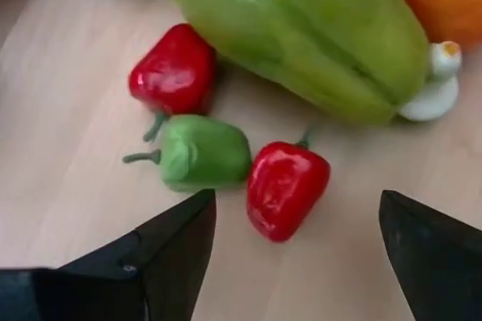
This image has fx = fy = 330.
Question: In the photo, is the red toy pepper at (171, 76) further right or further left than the little mushroom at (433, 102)? Return JSON.
Answer: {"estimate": "left"}

Question: If the gripper were moved 0.07 meters forward, would its fingertips pass beyond the little mushroom? Return JSON.
Answer: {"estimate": true}

